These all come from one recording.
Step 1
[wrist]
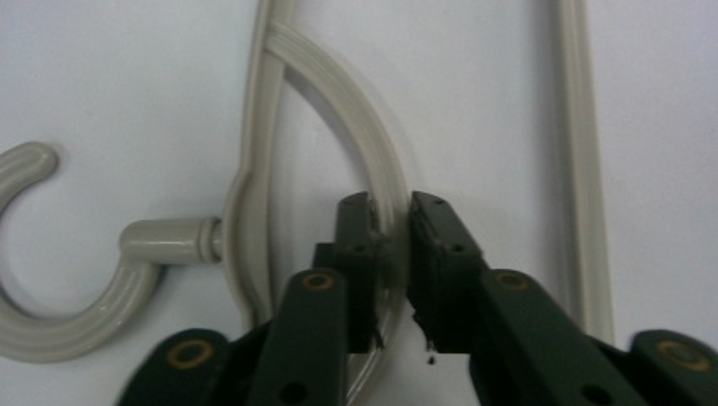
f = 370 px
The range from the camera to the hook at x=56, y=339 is 103 mm.
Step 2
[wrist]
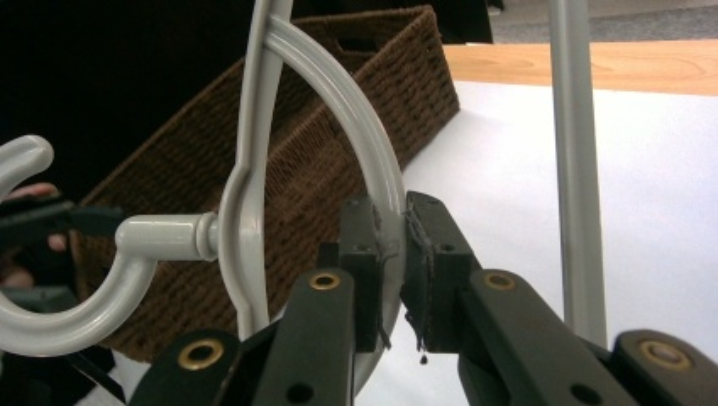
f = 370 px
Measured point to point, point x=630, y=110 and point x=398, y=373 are 284 mm apart.
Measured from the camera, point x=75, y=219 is 272 mm away.
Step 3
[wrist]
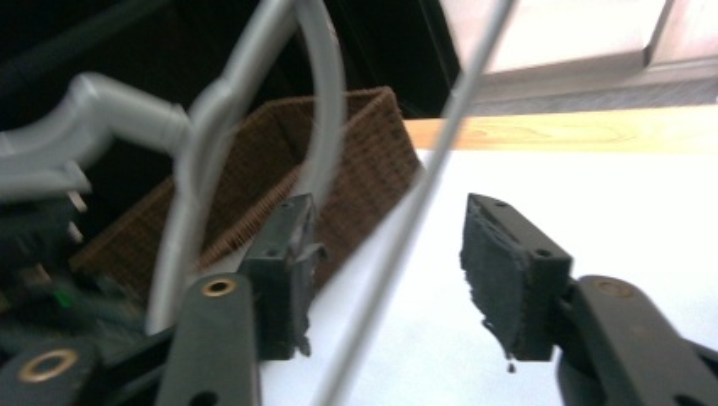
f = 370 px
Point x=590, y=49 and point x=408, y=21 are 803 mm apart.
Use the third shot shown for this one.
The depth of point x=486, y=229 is 87 mm.
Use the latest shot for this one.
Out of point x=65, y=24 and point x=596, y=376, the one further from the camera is point x=65, y=24.
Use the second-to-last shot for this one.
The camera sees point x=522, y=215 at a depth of 290 mm.
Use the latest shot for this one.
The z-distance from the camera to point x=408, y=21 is 1248 mm.
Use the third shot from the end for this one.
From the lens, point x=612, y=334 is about 95 mm away.
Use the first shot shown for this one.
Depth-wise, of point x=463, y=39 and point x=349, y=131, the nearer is point x=349, y=131.
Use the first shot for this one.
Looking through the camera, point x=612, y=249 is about 110 mm away.
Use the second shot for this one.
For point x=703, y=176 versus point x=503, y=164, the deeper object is point x=503, y=164.
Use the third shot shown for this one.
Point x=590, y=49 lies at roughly 1481 mm from the camera.
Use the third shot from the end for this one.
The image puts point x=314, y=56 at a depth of 94 mm.
